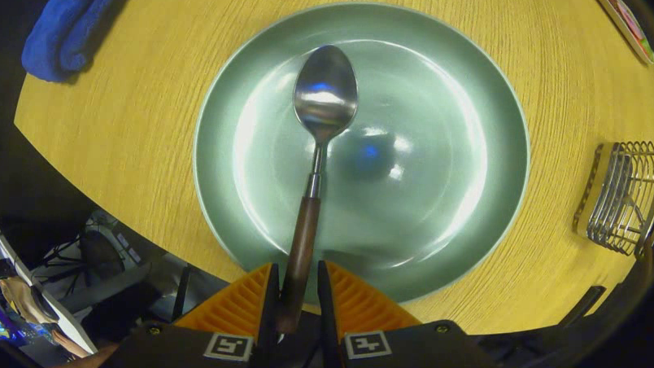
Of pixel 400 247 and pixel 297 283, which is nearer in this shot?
pixel 297 283

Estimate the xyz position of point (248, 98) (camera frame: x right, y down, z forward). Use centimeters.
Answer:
(-5.0, -6.2, 15.6)

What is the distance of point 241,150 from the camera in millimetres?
163

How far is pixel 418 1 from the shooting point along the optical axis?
150 mm

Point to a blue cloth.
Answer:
(80, 17)

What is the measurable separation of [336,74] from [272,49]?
0.149 ft

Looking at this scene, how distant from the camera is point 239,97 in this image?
0.15 m

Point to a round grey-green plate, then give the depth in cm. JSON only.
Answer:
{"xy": [425, 185], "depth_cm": 16.0}

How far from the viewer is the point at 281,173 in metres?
0.17

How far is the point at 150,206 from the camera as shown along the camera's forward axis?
0.19m

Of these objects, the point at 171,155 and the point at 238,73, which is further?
the point at 171,155

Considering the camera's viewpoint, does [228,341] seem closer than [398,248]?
Yes

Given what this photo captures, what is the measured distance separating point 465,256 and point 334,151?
0.12 m

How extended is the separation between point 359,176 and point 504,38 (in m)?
0.18

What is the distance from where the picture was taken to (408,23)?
0.447 feet

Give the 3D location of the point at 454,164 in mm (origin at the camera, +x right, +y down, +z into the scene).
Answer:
(82, -13, 157)

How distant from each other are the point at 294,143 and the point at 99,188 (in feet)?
0.69

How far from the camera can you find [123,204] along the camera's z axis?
0.19 meters

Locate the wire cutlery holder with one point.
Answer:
(630, 197)

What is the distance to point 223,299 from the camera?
0.10 m

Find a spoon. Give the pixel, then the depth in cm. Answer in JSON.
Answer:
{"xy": [325, 94], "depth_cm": 14.8}
